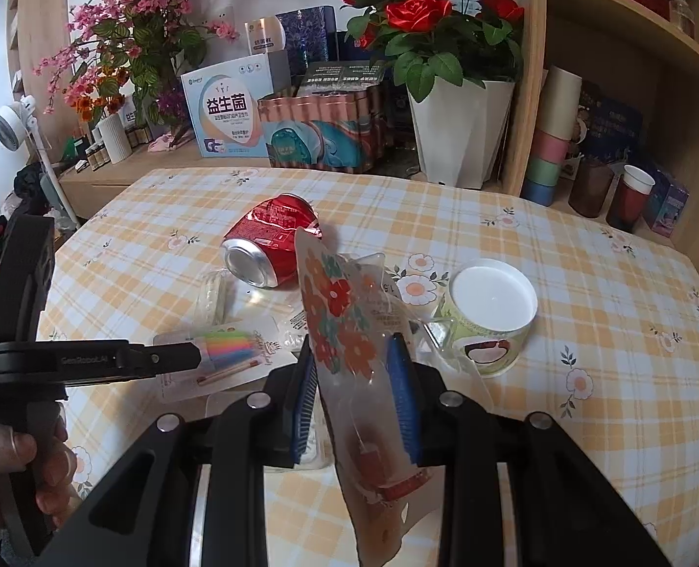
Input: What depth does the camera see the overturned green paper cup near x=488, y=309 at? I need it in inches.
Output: 8 inches
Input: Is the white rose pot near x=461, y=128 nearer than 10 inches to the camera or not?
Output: no
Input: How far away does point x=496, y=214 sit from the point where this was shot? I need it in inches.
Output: 14 inches
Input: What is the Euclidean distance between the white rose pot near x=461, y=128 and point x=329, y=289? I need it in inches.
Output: 14 inches
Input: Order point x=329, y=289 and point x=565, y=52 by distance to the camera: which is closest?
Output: point x=329, y=289
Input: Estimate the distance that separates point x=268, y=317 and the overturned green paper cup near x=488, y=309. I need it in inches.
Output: 7 inches
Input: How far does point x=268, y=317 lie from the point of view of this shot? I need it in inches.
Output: 10 inches
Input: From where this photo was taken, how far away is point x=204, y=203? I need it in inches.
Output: 17 inches
